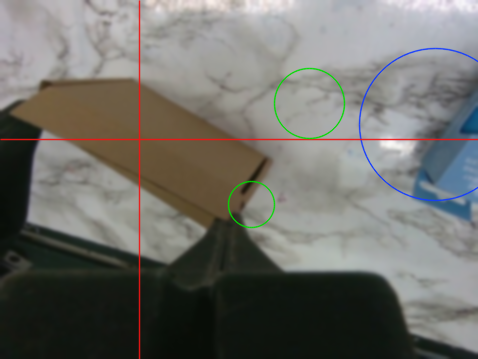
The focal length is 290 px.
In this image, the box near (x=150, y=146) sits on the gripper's left.
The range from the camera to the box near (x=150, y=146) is 16.2 centimetres.
